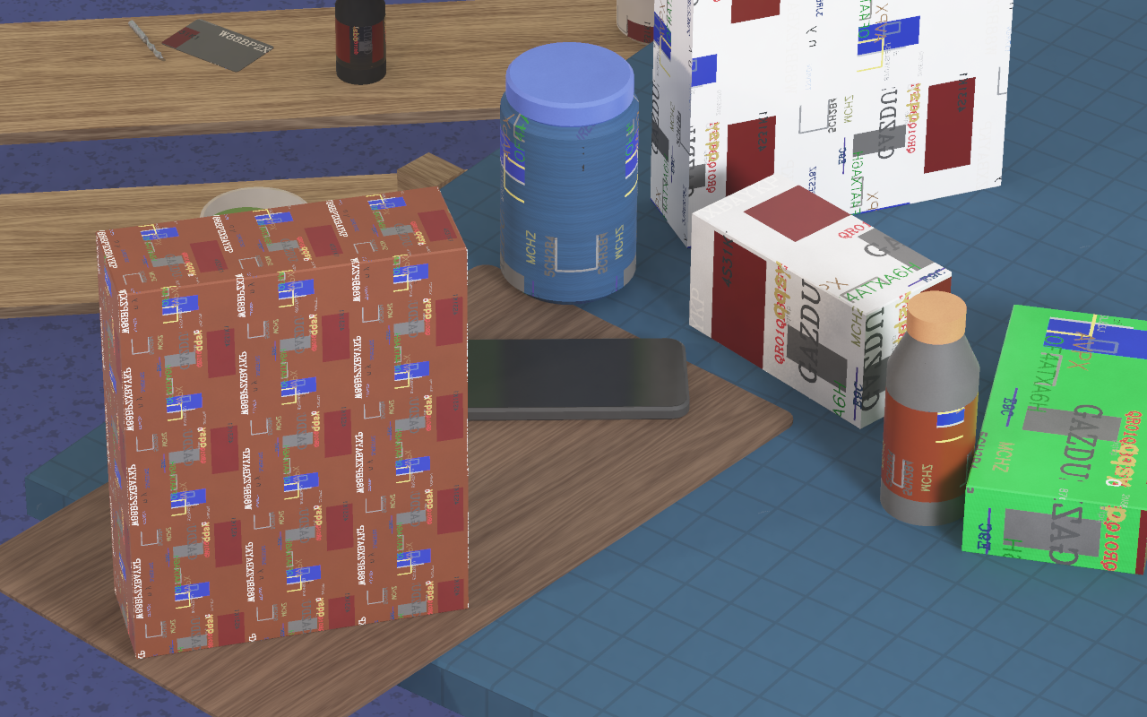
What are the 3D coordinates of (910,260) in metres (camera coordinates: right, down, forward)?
(0.179, -0.052, 2.638)

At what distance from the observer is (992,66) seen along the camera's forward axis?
279.2 centimetres

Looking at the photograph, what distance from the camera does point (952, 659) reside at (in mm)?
2469

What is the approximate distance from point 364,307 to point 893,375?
0.30 m

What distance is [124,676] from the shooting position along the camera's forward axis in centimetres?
392.8

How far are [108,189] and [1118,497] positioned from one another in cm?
212.9

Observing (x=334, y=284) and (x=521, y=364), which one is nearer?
(x=334, y=284)

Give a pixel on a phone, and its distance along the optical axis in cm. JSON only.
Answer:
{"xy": [577, 379], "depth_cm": 265.4}

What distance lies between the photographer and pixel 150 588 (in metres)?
2.44

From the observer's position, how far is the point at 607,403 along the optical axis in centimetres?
263.5

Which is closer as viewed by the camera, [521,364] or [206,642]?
[206,642]

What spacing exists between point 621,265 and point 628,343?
6.0 centimetres

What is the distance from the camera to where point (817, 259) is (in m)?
2.64

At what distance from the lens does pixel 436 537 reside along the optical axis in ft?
8.09

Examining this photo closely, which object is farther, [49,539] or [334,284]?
[49,539]

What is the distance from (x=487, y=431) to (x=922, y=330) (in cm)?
25.7

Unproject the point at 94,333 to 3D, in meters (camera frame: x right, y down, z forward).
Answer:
(-0.418, -0.022, 4.336)

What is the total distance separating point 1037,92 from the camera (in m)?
2.93
